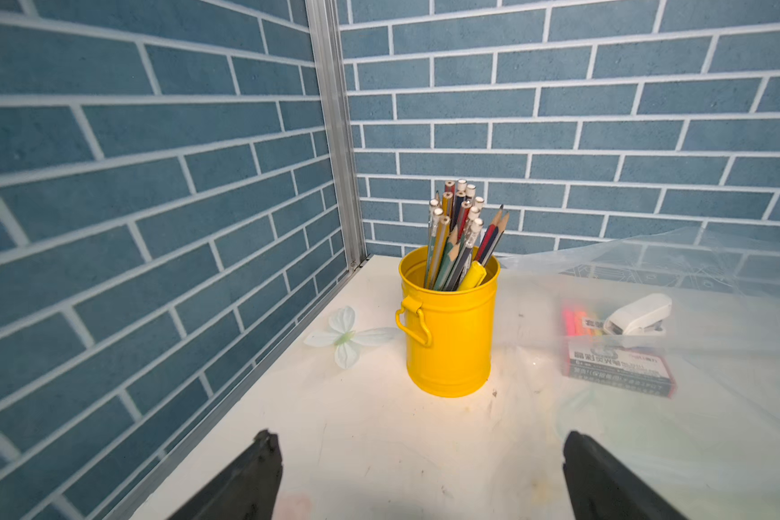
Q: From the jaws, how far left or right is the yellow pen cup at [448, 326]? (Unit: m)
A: Right 0.021 m
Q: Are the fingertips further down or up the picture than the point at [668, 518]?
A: Up
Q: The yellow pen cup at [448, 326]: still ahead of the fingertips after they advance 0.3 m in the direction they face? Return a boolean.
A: False
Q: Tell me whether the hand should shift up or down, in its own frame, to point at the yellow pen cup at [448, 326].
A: Down
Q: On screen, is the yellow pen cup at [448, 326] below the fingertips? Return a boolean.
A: False
